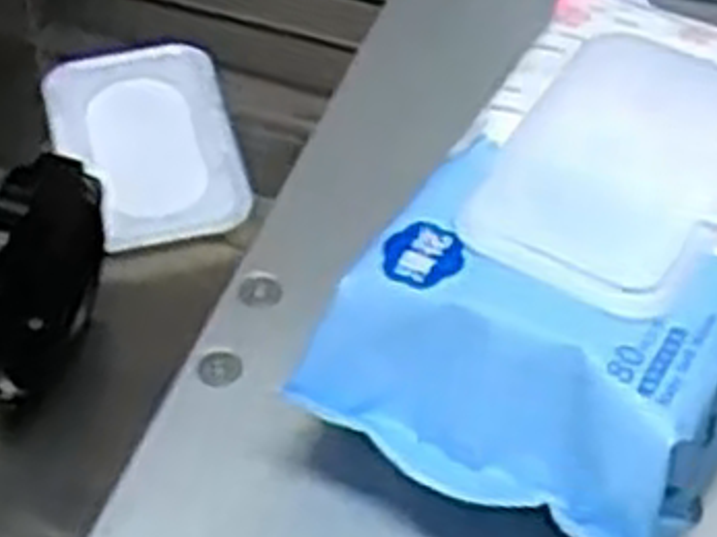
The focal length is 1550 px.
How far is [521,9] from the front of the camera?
1.856ft

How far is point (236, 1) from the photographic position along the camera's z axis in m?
0.599

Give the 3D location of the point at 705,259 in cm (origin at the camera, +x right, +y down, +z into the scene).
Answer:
(8.6, -0.2, 38.4)

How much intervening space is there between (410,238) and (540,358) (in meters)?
0.048

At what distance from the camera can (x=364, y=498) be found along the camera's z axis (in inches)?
16.35

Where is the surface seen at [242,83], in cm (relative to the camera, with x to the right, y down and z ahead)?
(-4.7, -7.6, 63.3)

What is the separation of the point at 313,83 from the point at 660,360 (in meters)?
0.283

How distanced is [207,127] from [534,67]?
17.0 cm

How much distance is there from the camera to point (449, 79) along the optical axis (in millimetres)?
597

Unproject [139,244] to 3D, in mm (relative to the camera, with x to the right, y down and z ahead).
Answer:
(-74, -8, 526)

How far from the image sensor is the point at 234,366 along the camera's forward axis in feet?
1.457

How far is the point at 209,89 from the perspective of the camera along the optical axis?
22.71 inches

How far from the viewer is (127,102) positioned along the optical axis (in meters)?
0.568

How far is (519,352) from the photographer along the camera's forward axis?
374mm

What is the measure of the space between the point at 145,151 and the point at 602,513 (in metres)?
0.249

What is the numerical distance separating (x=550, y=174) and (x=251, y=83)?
260mm

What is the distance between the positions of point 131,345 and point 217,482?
123 mm

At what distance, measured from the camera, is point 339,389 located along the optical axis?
15.37 inches
